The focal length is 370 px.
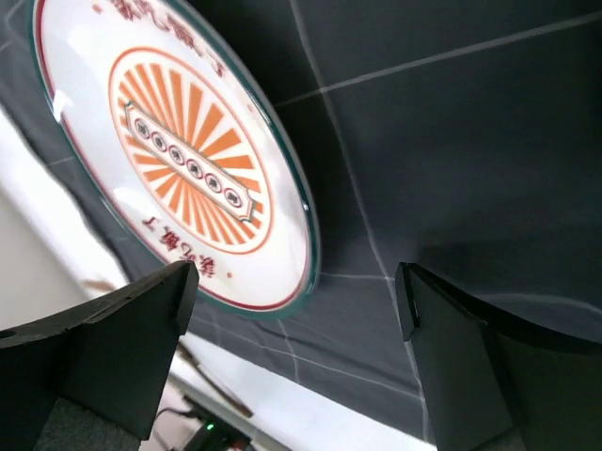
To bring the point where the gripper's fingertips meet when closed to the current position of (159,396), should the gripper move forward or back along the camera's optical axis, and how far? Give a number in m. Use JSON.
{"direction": "back", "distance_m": 0.028}

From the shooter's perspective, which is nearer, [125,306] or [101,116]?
[125,306]

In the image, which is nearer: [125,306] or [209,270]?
[125,306]

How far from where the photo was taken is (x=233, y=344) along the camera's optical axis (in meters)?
0.326

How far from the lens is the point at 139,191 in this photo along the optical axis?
25.7cm

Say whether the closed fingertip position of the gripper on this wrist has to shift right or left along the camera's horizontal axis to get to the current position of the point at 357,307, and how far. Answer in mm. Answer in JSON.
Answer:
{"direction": "right", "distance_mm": 31}

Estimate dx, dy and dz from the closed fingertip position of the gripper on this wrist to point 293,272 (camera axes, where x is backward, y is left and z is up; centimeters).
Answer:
(-3.6, 0.2, -0.6)

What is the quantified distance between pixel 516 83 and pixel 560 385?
73 mm

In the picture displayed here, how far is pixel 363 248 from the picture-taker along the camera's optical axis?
6.44 inches

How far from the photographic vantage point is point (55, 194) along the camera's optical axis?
1.385 ft

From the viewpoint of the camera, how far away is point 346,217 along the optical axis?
159 millimetres

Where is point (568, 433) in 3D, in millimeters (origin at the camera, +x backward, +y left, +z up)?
(-57, -41, -33)

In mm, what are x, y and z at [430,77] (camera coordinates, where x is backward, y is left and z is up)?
(-105, -35, 42)

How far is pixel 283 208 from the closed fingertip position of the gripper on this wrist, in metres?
0.034

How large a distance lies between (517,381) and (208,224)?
7.71 inches

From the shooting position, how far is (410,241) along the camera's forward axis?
0.477 ft

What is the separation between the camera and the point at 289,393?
341 mm

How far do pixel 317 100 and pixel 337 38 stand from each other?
2.3 cm

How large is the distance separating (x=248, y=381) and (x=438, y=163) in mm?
354

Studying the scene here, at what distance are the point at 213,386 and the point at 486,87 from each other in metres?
0.525

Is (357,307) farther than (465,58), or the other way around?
(357,307)

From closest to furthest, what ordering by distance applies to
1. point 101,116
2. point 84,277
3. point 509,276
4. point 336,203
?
point 509,276 → point 336,203 → point 101,116 → point 84,277

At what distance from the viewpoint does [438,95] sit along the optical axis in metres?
0.107

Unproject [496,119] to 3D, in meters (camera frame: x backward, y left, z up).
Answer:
(-0.101, -0.051, 0.028)

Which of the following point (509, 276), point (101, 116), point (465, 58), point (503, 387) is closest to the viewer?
point (503, 387)

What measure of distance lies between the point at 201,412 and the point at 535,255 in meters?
0.674

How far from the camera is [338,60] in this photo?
4.68 inches
